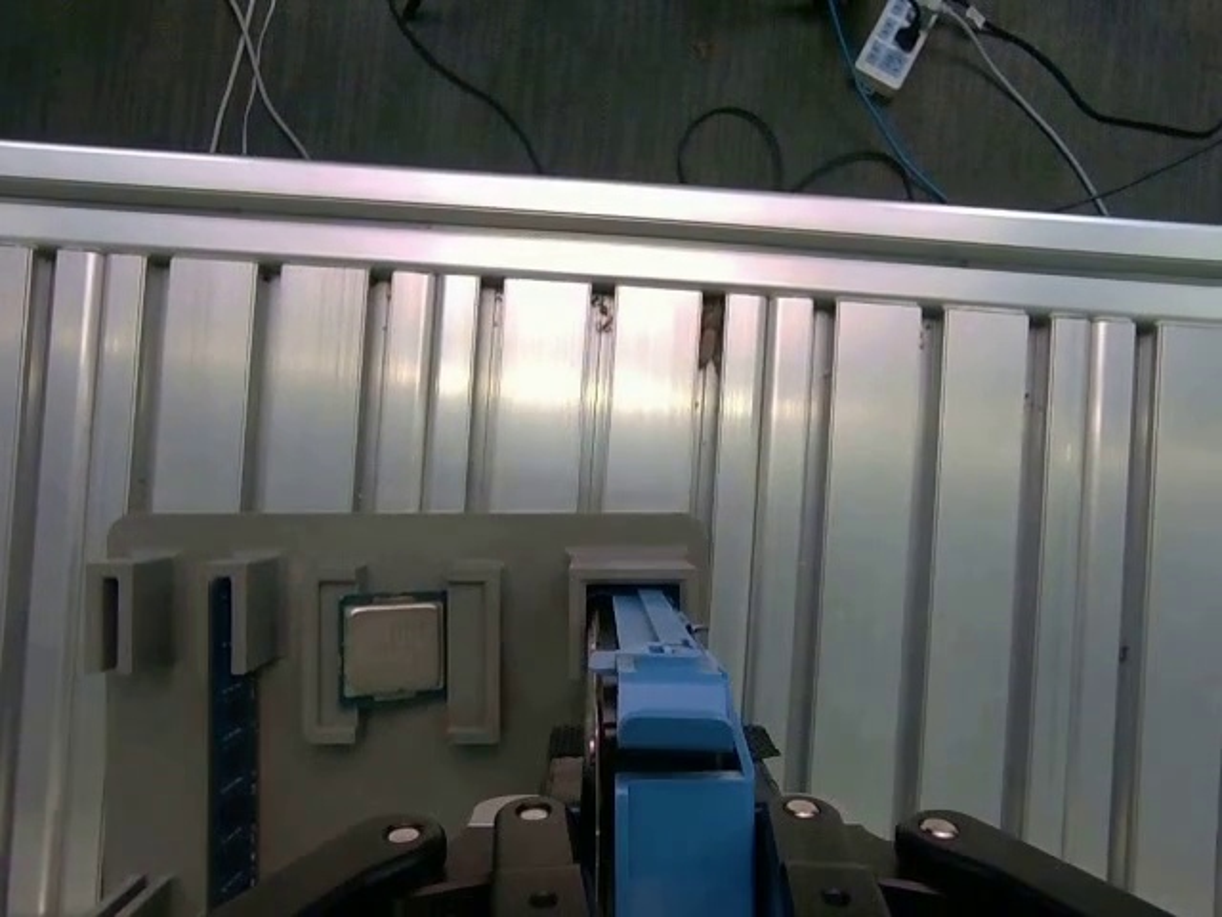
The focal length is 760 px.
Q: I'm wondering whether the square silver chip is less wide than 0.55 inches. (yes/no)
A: no
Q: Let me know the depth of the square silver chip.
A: 9.9 inches
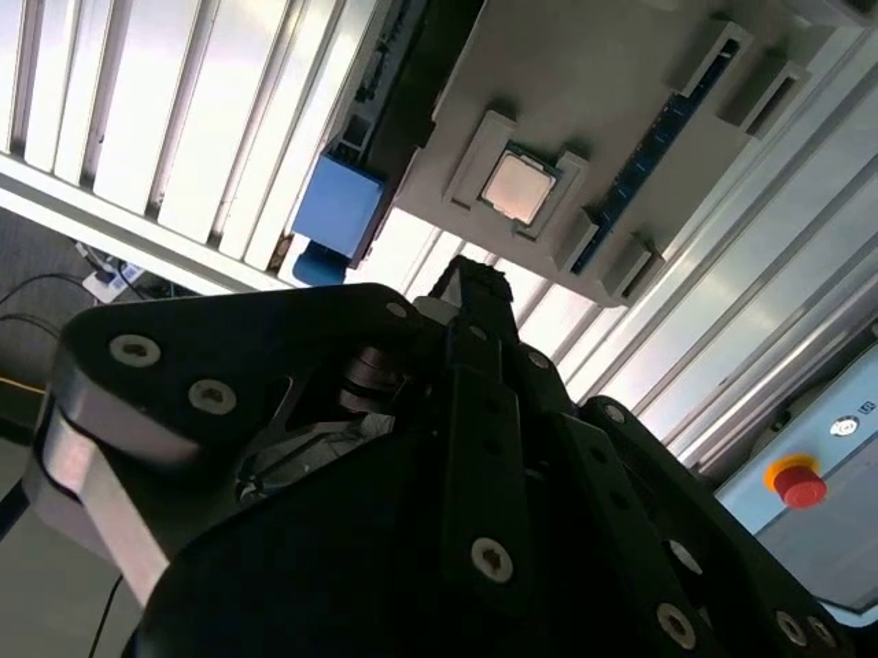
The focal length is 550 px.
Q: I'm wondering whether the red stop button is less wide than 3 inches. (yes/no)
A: yes
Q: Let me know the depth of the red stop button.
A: 14.4 inches
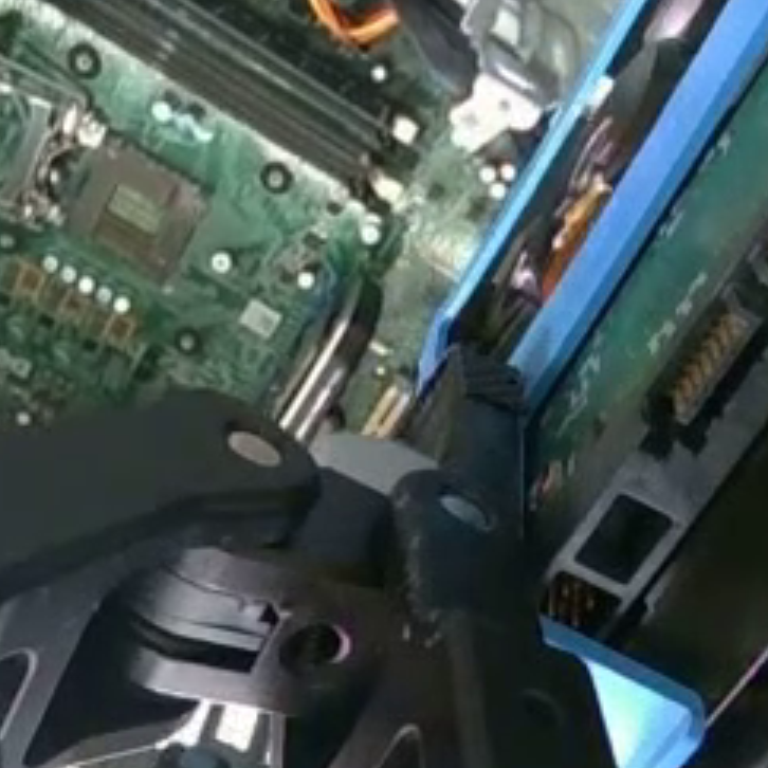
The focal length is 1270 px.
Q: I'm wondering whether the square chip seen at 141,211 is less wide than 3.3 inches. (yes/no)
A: yes
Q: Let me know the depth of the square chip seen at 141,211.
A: 18.1 inches
